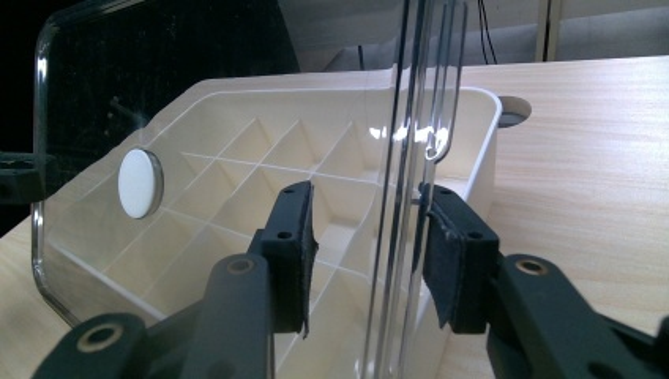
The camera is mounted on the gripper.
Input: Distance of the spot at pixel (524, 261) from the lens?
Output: I'd estimate 7 cm.
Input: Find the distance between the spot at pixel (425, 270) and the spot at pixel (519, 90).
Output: Looks like 30 cm.
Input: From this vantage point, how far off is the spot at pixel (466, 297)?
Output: 8 cm, roughly.
